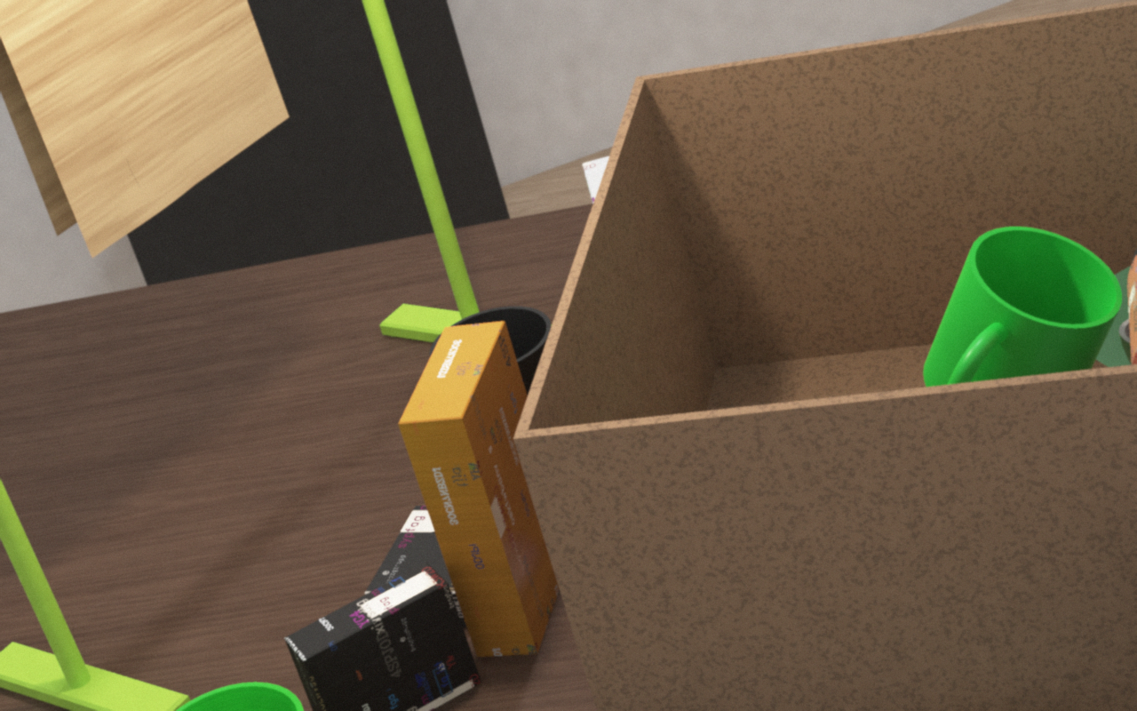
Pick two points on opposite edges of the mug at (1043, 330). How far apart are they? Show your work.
Actual size ~ 7.9 cm
Edge pixels: (952, 294), (1098, 353)
Apparent size = sqrt((1098 - 952)**2 + (353 - 294)**2) = 157 px
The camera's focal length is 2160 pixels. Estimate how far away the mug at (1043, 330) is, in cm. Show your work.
Distance from the camera = focal length * actual size / apparent size = 2160 * 7.9 / 157 = 108.7 cm
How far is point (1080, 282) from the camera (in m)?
1.14
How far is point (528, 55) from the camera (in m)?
3.83
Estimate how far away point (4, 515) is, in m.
1.24
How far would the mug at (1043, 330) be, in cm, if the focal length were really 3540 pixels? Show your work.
Distance from the camera = focal length * actual size / apparent size = 3540 * 7.9 / 157 = 178.1 cm
